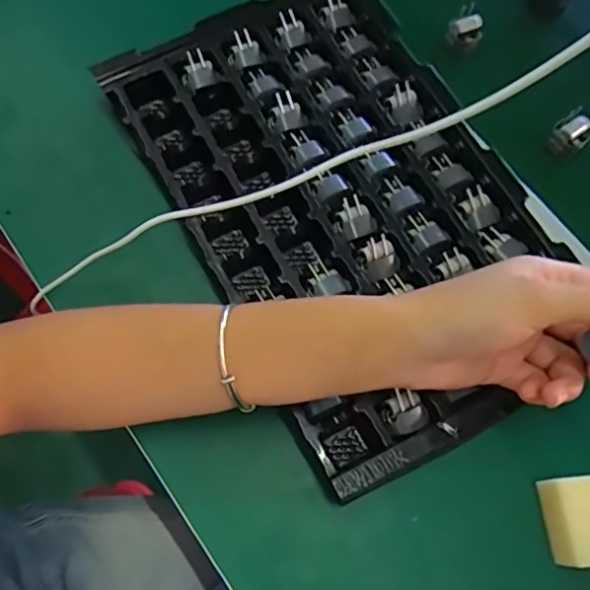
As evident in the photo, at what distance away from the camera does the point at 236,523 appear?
1.091 ft

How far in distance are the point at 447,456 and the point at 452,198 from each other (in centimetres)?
17.3

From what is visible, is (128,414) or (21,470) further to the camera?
(21,470)

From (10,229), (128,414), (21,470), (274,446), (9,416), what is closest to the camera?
(9,416)

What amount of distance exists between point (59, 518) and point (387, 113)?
0.42 metres

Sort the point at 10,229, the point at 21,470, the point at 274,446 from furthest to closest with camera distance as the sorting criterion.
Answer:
the point at 21,470 → the point at 10,229 → the point at 274,446

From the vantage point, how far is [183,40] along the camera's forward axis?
0.43 m

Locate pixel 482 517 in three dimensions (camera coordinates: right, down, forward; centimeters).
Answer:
(11.7, 14.1, 35.9)

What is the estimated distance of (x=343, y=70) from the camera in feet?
1.47

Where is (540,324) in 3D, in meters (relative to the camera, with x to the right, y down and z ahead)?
(0.118, 0.016, 0.295)

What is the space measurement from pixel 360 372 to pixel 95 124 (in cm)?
27.4

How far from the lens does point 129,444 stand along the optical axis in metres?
0.94

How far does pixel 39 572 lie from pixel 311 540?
0.745 feet

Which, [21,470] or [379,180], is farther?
[21,470]

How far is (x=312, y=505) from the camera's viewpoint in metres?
0.34

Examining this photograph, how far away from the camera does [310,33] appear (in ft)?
1.52

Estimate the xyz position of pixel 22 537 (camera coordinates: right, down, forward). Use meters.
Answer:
(-0.226, 0.200, 0.422)

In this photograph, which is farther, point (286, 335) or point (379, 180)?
point (379, 180)

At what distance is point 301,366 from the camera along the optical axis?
11.89 inches

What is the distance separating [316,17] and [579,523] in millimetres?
396

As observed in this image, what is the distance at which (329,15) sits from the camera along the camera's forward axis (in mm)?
467

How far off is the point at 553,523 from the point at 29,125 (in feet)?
1.47

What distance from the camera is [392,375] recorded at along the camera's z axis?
308mm
